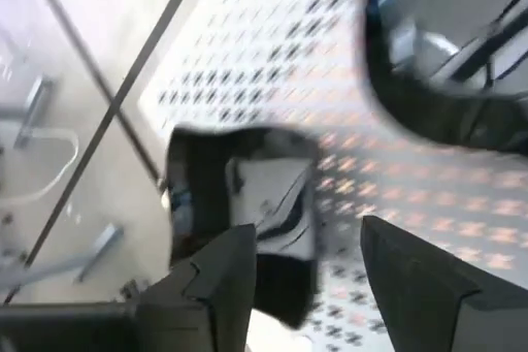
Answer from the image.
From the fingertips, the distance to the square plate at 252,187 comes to 3.4 in.
